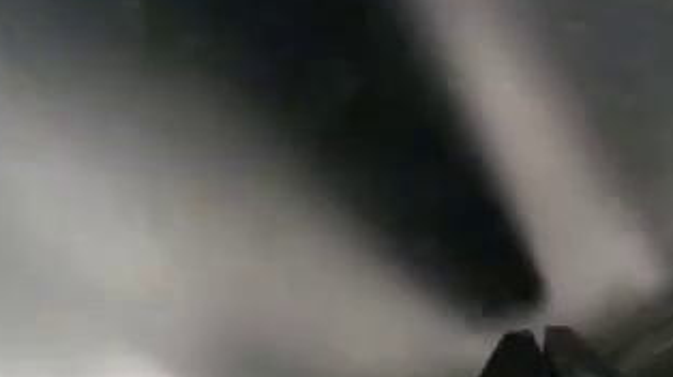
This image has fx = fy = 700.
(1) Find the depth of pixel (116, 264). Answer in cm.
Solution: 6.9 centimeters, roughly.
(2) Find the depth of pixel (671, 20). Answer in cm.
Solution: 6.8 centimeters, roughly.
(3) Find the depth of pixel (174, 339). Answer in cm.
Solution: 8.1 centimeters, roughly.
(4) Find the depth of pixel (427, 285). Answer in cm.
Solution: 9.1 centimeters, roughly.
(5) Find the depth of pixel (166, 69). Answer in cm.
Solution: 5.5 centimeters, roughly.
